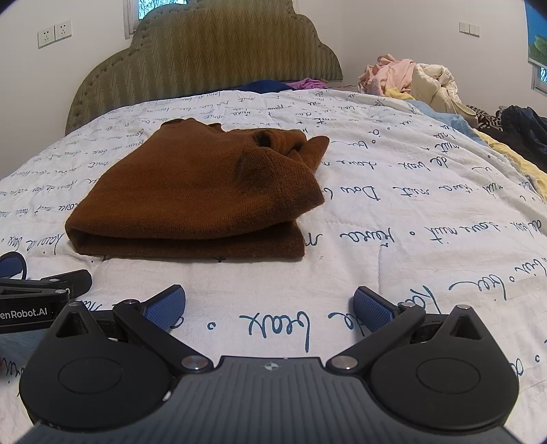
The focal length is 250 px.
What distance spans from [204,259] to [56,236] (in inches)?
6.42

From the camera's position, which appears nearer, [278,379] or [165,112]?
[278,379]

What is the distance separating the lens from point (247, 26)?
1.168m

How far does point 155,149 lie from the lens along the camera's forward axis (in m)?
0.252

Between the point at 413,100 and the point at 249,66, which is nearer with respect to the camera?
the point at 413,100

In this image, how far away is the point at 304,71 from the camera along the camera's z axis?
166.0 cm

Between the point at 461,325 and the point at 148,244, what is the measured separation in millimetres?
187

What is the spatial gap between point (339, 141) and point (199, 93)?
1167 mm

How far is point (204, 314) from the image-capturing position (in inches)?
5.19

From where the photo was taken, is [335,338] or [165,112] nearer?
[335,338]

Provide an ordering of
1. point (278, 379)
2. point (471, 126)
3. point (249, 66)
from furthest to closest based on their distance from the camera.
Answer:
point (249, 66)
point (471, 126)
point (278, 379)

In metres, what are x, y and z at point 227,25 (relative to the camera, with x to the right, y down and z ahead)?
(-0.242, -1.156, 1.085)

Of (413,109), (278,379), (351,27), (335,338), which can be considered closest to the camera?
(278,379)

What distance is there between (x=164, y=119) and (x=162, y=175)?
0.421m

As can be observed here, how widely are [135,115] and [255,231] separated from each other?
62.1 centimetres

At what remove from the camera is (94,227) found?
0.159 m

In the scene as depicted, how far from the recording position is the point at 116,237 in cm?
17.0

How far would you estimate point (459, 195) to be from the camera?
0.215m

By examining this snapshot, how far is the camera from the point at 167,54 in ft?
3.190

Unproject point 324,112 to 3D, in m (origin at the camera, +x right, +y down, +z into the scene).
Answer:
(0.123, -0.258, 0.518)

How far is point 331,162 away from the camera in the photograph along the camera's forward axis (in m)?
0.289

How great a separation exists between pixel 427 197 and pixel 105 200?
0.976ft

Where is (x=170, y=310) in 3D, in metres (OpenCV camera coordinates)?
(-0.048, 0.040, 0.112)
